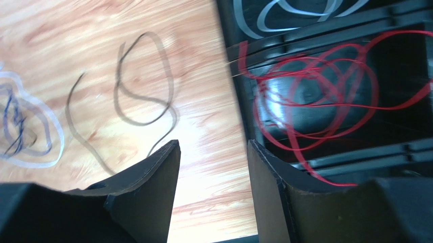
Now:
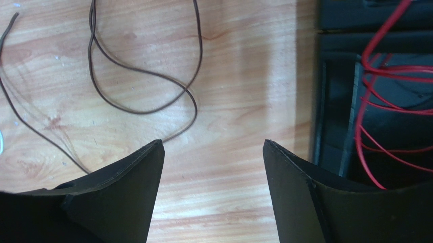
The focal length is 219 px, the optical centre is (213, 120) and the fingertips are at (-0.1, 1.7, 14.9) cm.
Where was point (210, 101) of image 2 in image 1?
[184, 113]
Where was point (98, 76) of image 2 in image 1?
[120, 103]
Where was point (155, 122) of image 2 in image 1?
[152, 130]
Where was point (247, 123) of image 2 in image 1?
[208, 125]
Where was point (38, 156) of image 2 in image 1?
[80, 161]
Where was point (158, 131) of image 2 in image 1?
[154, 135]
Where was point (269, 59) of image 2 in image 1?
[213, 84]
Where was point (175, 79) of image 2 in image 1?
[162, 101]
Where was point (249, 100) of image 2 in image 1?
[206, 109]
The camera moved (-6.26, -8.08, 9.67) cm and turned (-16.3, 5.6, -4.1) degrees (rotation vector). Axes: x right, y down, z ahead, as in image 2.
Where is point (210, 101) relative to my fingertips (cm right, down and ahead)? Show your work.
Match in image 1: (184, 113)
Lens distortion: small
Without the rotation = (184, 113) rotated by (16.3, -5.6, 4.1) degrees = (163, 44)
Disparity in y = 44 − 101 = -57 px
Pixels from centre = 44 − 120 = -76 px
Depth = (focal length × move down − pixels from centre × move ahead) ÷ disparity = (219 × (-8.08) − (-76) × 9.67) ÷ (-57) = (-1769.52 − (-734.92)) ÷ (-57) = -1034.6 ÷ (-57) = 18.2 cm
Right of the camera = (x − centre x) × depth ÷ focal length = (210 − 213) × 18.2 ÷ 219 = -0.2 cm
Down from the camera = (y − centre y) × depth ÷ focal length = (101 − 120) × 18.2 ÷ 219 = -1.6 cm
Offset = (right, down, depth) − fingertips = (-0.2, -1.6, 18.2) − (-0.1, 1.7, 14.9) = (-0.1, -3.3, 3.3) cm
Would closing now pinch that exact spot? no
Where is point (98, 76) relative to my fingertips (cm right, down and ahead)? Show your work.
Match in image 1: (120, 103)
Lens distortion: small
Without the rotation = (120, 103) rotated by (16.3, -5.6, 4.1) degrees = (89, 26)
Disparity in y = 26 − 76 = -50 px
Pixels from centre = 26 − 120 = -94 px
Depth = (focal length × move down − pixels from centre × move ahead) ÷ disparity = (219 × (-8.08) − (-94) × 9.67) ÷ (-50) = (-1769.52 − (-908.98)) ÷ (-50) = -860.54 ÷ (-50) = 17.2 cm
Right of the camera = (x − centre x) × depth ÷ focal length = (98 − 213) × 17.2 ÷ 219 = -9.0 cm
Down from the camera = (y − centre y) × depth ÷ focal length = (76 − 120) × 17.2 ÷ 219 = -3.5 cm
Offset = (right, down, depth) − fingertips = (-9.0, -3.5, 17.2) − (-0.1, 1.7, 14.9) = (-8.9, -5.2, 2.3) cm
Would closing now pinch that exact spot? no
